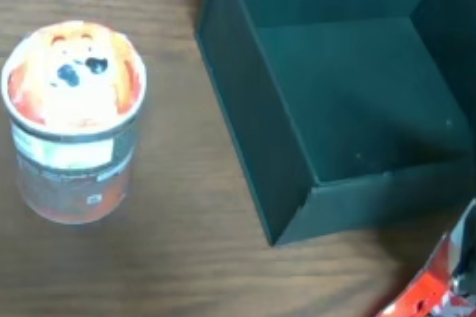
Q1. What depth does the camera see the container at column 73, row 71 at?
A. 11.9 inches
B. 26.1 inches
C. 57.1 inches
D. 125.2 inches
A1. A. 11.9 inches

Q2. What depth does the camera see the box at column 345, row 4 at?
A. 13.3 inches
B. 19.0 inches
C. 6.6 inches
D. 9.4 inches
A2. B. 19.0 inches

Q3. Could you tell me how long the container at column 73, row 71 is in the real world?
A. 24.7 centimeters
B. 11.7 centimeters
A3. B. 11.7 centimeters

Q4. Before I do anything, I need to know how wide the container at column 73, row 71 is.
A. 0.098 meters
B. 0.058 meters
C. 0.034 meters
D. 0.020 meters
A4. B. 0.058 meters

